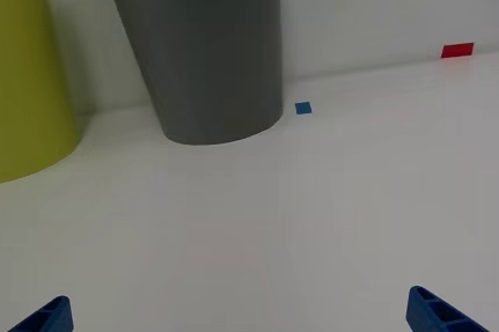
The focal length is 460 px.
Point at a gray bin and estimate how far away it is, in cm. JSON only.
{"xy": [207, 34], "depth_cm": 45.8}
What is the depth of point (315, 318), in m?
0.283
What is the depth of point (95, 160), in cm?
53.7
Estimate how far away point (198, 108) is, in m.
0.504
